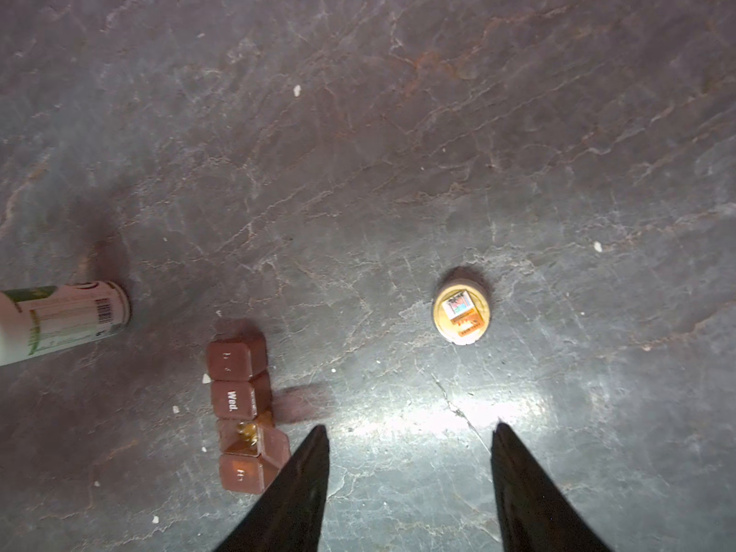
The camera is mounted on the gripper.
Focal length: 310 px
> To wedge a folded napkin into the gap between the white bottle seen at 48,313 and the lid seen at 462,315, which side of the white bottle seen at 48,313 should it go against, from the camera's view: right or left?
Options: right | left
right
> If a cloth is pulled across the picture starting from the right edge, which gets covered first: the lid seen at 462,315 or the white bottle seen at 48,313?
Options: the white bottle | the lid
the lid
